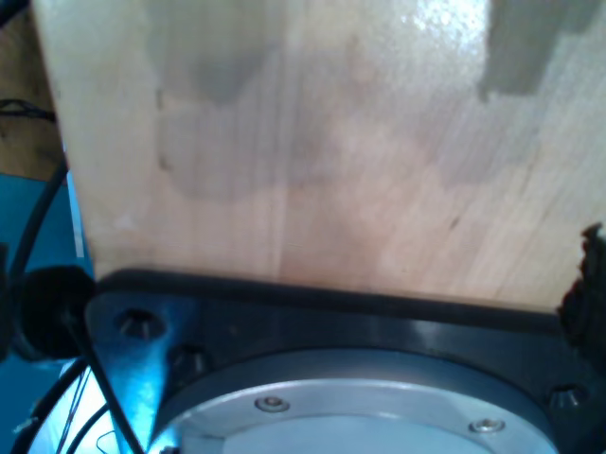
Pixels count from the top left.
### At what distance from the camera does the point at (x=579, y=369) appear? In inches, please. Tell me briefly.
The point at (x=579, y=369) has a depth from the camera of 5.8 in.

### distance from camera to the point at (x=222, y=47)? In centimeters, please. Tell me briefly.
The depth of the point at (x=222, y=47) is 9.8 cm.

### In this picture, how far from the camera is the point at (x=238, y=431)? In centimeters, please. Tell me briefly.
Relative to the camera, the point at (x=238, y=431) sits at a depth of 14.7 cm.

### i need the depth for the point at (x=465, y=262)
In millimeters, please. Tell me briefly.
In camera coordinates, the point at (x=465, y=262) has a depth of 130 mm.

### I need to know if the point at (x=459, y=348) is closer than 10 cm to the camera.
No

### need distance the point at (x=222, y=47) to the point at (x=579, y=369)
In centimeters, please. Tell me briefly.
The 3D distance between the point at (x=222, y=47) and the point at (x=579, y=369) comes to 11.8 cm.

